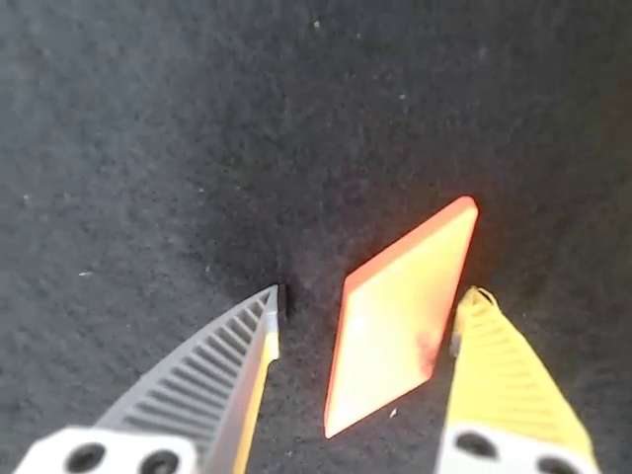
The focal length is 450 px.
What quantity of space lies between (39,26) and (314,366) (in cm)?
10.4

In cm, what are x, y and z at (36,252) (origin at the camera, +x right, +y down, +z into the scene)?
(-6.7, 0.5, 11.3)

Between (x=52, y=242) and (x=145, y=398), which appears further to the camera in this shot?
(x=52, y=242)

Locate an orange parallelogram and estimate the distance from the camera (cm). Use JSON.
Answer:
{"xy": [400, 314], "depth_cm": 11.2}

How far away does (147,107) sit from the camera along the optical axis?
0.319 ft

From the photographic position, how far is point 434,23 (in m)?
0.089

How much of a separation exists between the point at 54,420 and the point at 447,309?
12.1 centimetres

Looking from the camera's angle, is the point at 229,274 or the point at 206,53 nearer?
the point at 206,53

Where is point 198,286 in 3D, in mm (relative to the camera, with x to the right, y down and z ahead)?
(-28, 14, 117)

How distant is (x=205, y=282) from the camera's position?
4.58 inches

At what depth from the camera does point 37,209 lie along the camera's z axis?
108 millimetres

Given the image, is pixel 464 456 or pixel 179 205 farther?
pixel 179 205

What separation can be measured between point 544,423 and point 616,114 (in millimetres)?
66

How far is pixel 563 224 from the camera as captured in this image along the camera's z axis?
10.8 cm

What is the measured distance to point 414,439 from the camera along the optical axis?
0.140 metres

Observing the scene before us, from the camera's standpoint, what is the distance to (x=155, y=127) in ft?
0.325

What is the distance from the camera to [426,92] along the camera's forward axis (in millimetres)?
95

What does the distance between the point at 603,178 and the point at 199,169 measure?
92 millimetres
